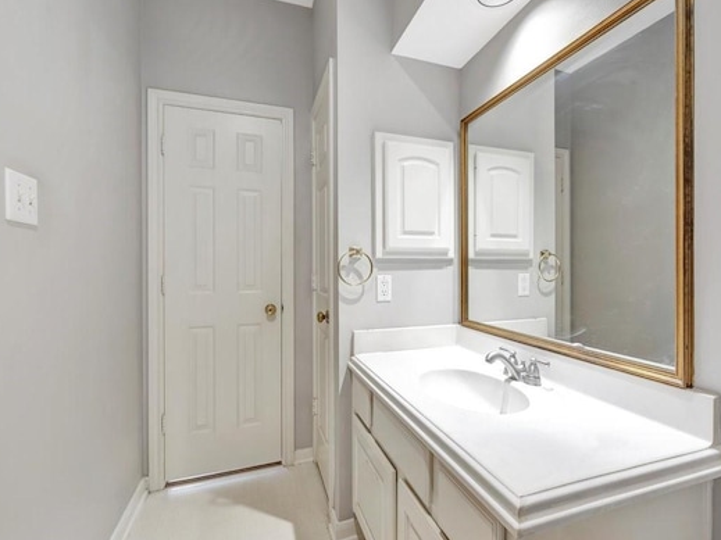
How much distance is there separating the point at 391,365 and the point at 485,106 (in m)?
1.15

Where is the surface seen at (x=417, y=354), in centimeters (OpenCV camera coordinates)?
(25, 36, 153)

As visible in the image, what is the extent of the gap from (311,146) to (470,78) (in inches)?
39.1

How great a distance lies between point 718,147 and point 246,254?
2015 millimetres

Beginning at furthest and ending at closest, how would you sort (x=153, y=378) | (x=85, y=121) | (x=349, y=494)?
(x=153, y=378), (x=349, y=494), (x=85, y=121)

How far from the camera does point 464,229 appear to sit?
5.45 ft

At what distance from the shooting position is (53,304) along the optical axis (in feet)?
3.70

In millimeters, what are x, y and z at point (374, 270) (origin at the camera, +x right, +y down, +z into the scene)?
(67, 0, 1597)

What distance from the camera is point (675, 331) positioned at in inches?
31.6

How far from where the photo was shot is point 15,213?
0.94 meters

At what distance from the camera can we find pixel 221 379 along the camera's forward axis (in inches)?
83.3

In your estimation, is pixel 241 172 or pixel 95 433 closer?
pixel 95 433

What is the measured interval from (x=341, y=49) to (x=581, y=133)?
1.04m

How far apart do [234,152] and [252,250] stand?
0.57m

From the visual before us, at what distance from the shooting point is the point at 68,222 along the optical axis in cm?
123

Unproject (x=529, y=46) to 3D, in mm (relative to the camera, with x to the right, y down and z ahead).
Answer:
(613, -804, 1270)

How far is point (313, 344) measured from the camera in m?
2.25

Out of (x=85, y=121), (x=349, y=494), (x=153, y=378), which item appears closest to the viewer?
(x=85, y=121)

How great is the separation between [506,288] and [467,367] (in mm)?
355

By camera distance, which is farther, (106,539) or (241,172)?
(241,172)

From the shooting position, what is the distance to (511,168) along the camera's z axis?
141cm

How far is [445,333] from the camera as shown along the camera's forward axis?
167cm
